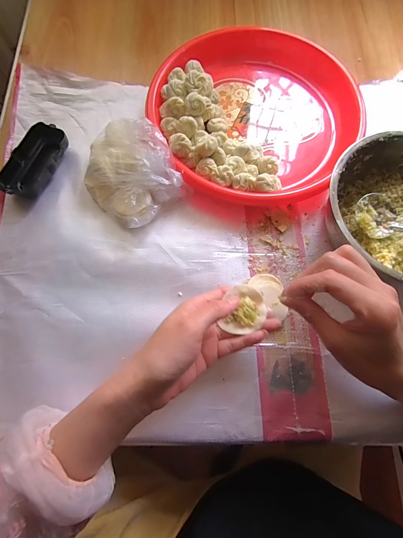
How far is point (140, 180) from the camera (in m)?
0.303
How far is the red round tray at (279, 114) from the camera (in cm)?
36.3
